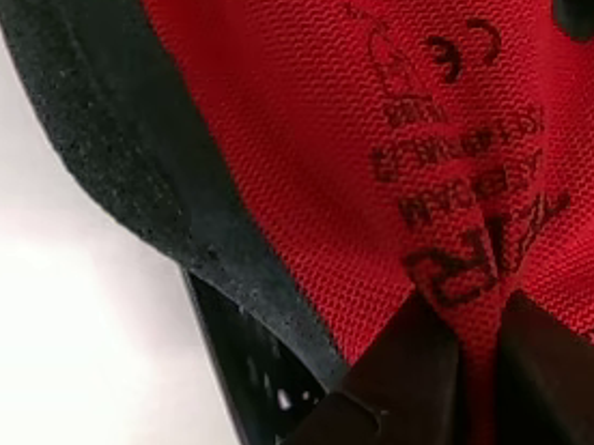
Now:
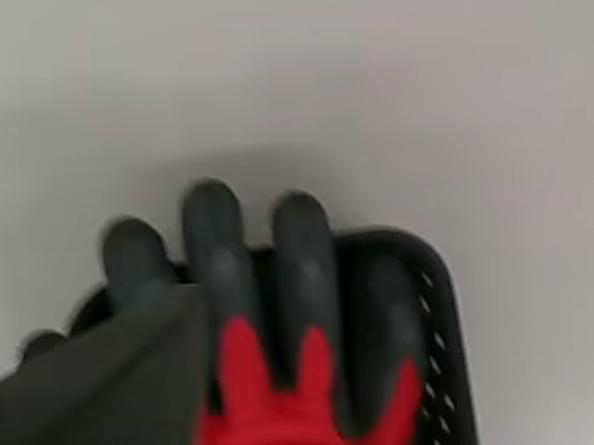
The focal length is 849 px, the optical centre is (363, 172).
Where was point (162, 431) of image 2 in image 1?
on the gripper
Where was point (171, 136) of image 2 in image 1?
out of view
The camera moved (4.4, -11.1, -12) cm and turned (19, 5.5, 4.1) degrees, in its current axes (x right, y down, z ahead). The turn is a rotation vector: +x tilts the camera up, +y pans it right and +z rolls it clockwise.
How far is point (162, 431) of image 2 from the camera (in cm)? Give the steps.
Match in image 1: it moves with the camera, so can't triangulate
Estimated depth ≈ 8.7 cm
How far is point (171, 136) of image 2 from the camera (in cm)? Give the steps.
Match in image 1: out of view, so can't triangulate
Estimated depth ≈ 36.7 cm
